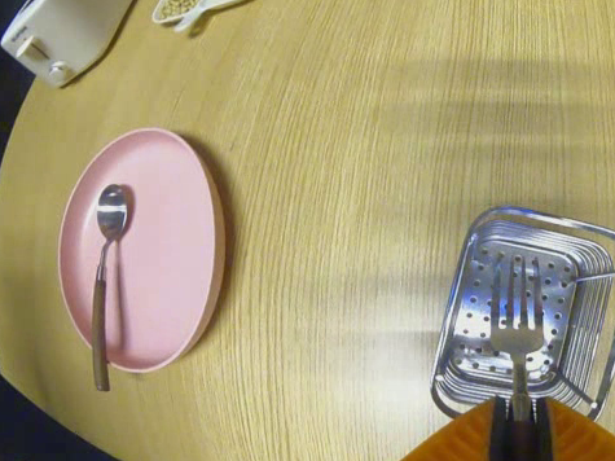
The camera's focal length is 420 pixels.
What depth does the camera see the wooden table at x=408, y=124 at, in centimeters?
About 29.2 cm.

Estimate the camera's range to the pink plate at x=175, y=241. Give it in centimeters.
About 34.1 cm.

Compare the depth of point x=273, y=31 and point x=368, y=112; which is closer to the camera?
Point x=368, y=112.

